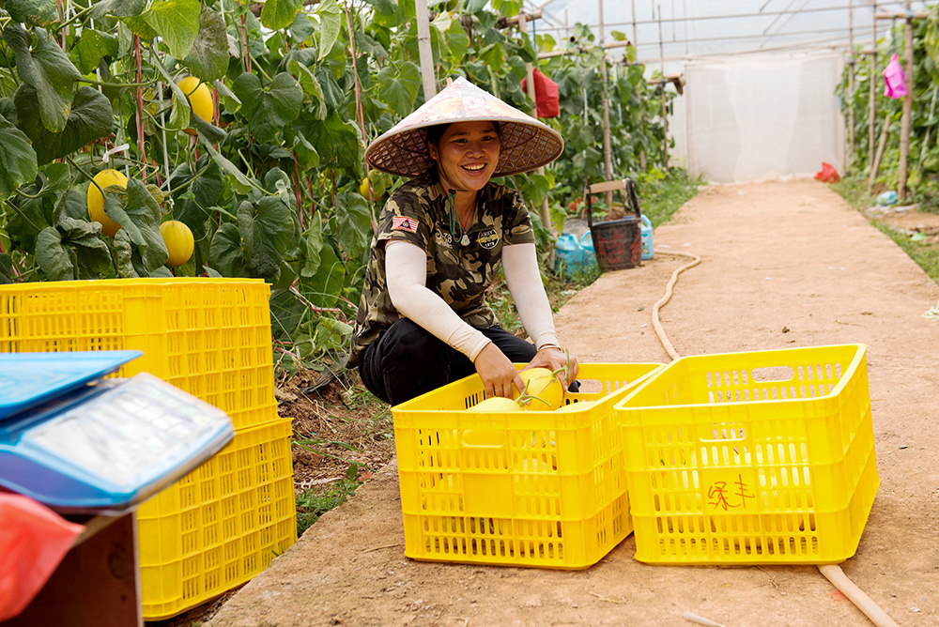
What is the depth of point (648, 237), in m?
6.961
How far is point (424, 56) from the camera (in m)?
3.012
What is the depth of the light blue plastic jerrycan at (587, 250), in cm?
662.1
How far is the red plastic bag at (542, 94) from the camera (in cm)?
603.1
